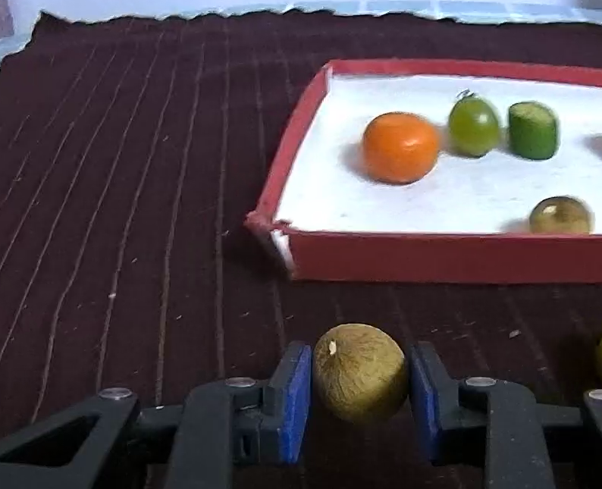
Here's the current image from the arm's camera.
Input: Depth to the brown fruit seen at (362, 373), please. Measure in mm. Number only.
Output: 137
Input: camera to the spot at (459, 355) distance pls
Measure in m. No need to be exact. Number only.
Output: 0.21
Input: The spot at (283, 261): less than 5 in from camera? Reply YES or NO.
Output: NO
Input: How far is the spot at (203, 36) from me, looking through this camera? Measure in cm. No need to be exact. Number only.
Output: 56
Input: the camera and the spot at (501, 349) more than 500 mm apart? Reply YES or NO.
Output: NO
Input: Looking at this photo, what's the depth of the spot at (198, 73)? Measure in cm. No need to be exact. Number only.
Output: 47
